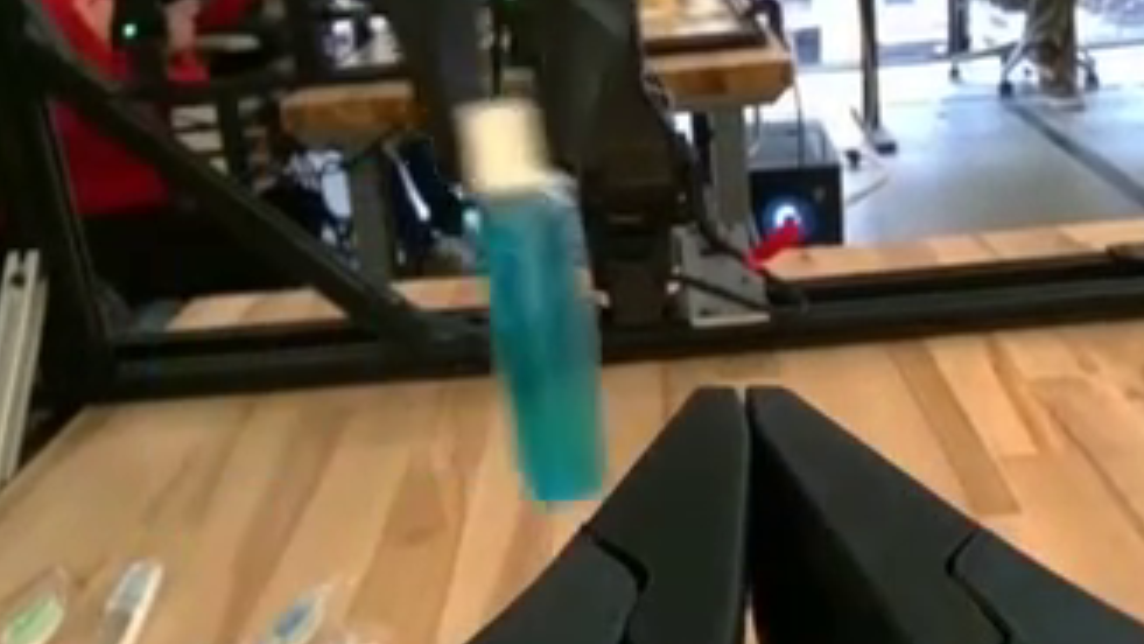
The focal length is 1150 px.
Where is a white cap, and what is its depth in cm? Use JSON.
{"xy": [498, 124], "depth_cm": 25.2}
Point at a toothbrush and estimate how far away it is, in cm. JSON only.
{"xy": [134, 596], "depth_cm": 51.6}
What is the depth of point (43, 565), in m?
0.555
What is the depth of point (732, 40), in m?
1.723
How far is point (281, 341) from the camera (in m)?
0.757
